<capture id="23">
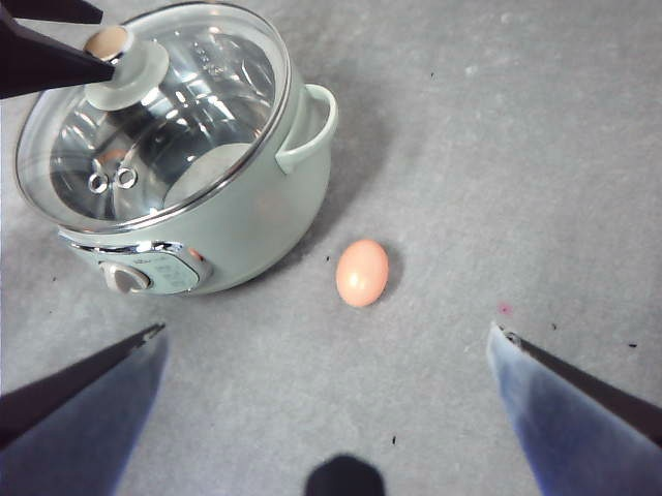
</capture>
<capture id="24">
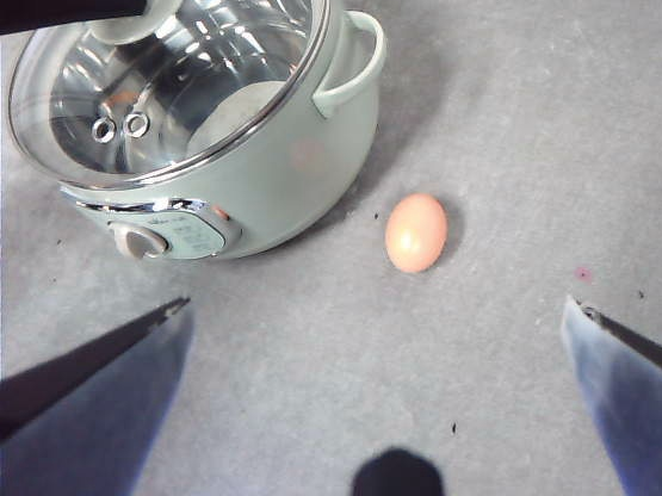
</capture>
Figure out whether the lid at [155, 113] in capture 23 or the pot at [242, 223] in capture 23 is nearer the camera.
the pot

